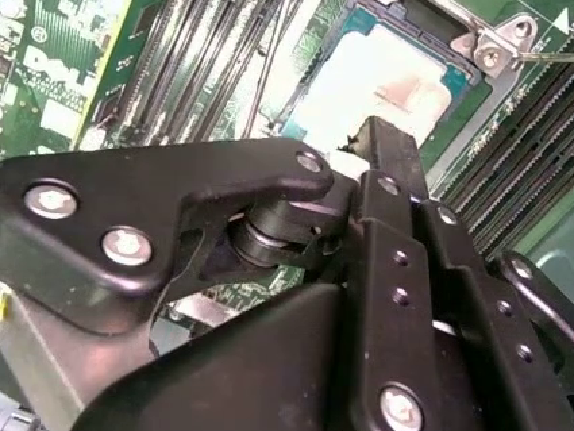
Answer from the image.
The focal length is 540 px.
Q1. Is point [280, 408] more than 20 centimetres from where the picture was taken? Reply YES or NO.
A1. NO

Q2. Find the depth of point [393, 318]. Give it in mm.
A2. 80

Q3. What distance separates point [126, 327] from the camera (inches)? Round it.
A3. 3

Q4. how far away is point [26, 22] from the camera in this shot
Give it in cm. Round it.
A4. 19

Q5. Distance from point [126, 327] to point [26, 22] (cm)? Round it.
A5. 16

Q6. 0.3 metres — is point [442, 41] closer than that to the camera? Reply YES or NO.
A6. YES

